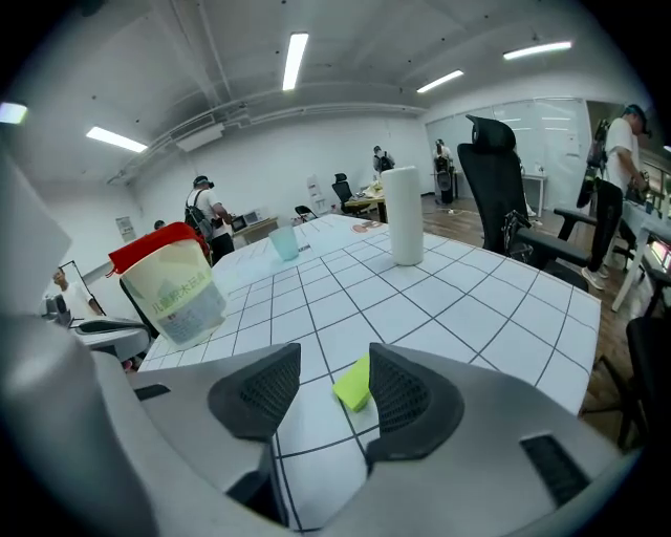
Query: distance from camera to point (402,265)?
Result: 29.4 cm
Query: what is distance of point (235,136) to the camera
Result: 258.4 cm
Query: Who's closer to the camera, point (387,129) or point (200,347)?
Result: Point (200,347)
